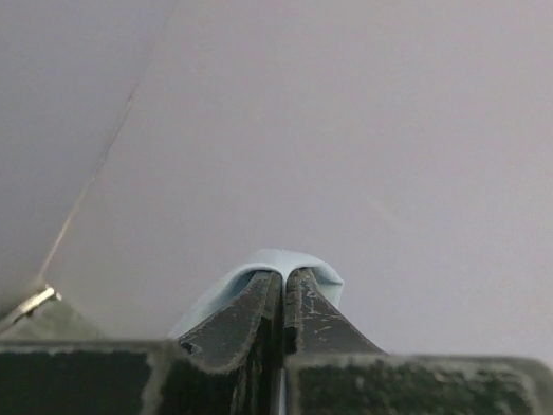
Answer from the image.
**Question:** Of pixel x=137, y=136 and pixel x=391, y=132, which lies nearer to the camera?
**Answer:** pixel x=391, y=132

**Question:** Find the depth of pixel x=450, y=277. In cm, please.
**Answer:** 32.9 cm

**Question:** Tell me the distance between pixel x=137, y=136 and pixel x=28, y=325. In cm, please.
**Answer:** 22.7 cm

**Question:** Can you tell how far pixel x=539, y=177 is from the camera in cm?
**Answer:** 28.1 cm

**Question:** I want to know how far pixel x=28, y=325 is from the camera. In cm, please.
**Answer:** 45.8 cm

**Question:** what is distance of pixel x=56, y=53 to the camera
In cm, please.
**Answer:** 26.8 cm

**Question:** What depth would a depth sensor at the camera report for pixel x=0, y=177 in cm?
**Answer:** 30.6 cm

